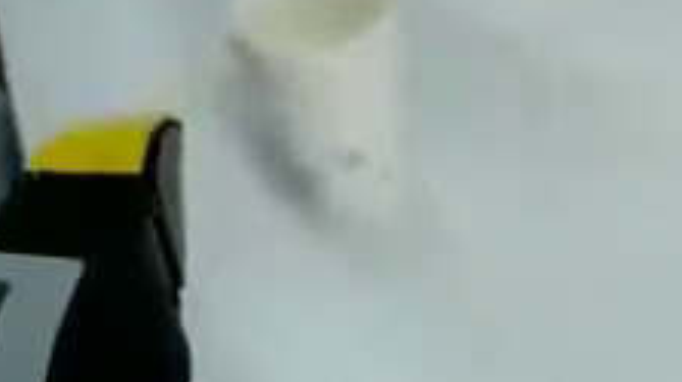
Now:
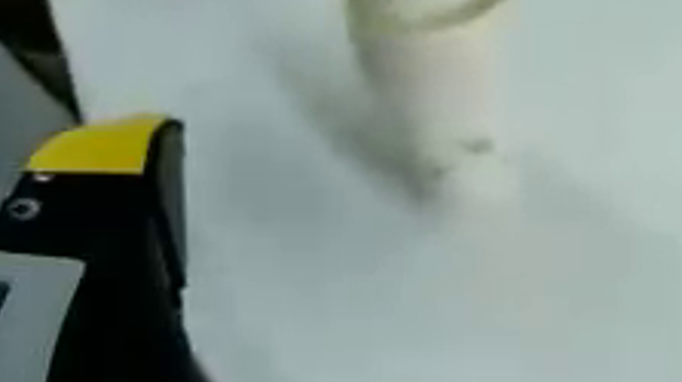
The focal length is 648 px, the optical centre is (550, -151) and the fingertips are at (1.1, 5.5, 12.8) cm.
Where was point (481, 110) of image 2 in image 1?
[361, 123]
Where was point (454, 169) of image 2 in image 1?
[329, 179]
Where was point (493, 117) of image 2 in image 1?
[375, 130]
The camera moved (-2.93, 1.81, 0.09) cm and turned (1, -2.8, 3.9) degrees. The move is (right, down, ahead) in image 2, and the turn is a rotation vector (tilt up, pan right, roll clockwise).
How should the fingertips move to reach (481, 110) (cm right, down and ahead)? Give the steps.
In image 1: (361, 123)
Lens distortion: too large to triangulate
Estimated depth ≈ 25.1 cm
Right of the camera ≈ -2.8 cm
Down from the camera ≈ 10.8 cm
From the fingertips = (right, down, depth) − fingertips = (-2.8, 10.8, 25.1) − (1.1, 5.5, 12.8) = (-3.9, 5.3, 12.3) cm
Between the fingers? no
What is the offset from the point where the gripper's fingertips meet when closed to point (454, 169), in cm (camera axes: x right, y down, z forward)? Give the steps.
In image 1: (329, 179)
Lens distortion: too large to triangulate
Estimated depth ≈ 25.8 cm
Right of the camera ≈ -4.2 cm
Down from the camera ≈ 14.1 cm
From the fingertips = (right, down, depth) − fingertips = (-4.2, 14.1, 25.8) − (1.1, 5.5, 12.8) = (-5.3, 8.6, 13.0) cm
Between the fingers? no
